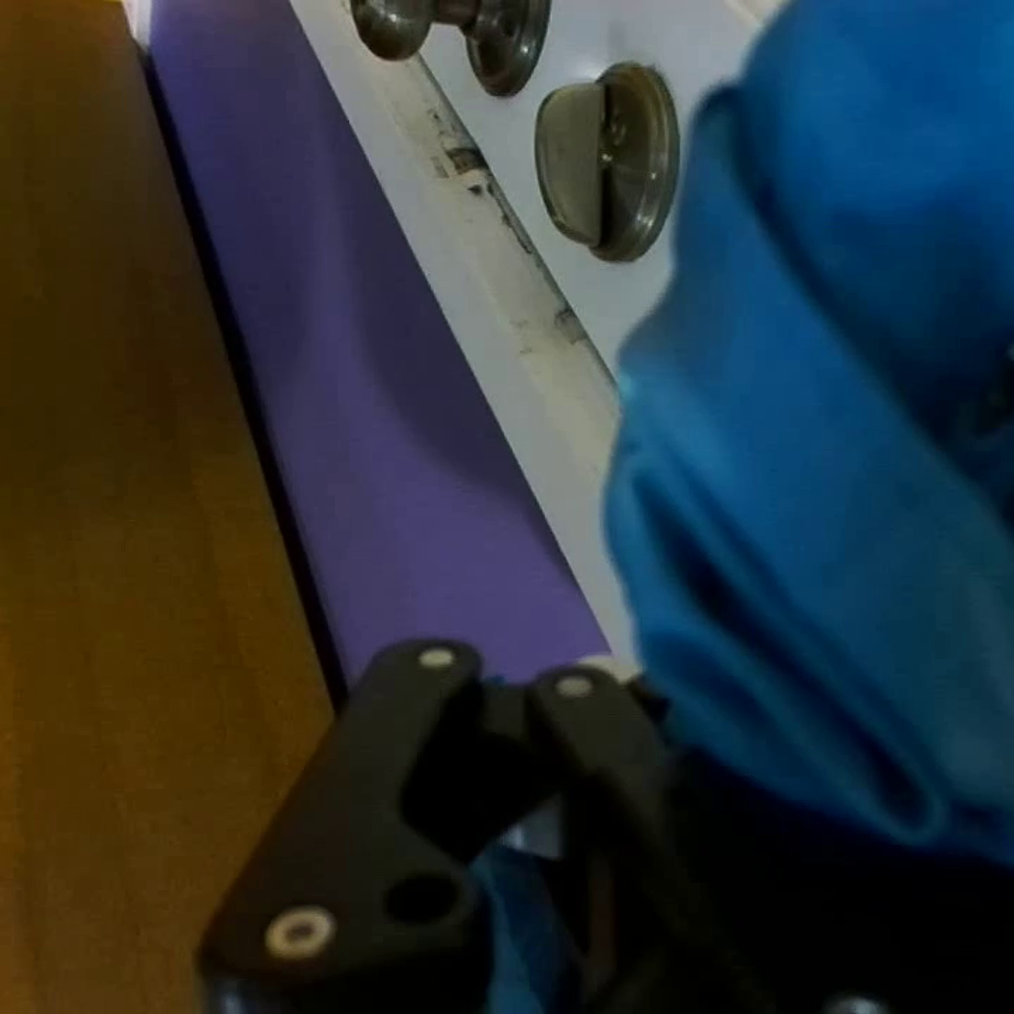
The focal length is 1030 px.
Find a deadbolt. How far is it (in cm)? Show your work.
Position in the image: (606, 121)
Endpoints: (603, 74), (613, 260)
Size in the image = √((613 - 603)² + (260 - 74)²) = 186 px
Real size ≈ 5.9 cm
Distance = focal length × real size / size in the image = 1030 × 5.9 / 186 = 32.7 cm
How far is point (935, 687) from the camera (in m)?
0.091
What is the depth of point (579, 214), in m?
0.343
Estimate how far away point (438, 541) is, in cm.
51.8
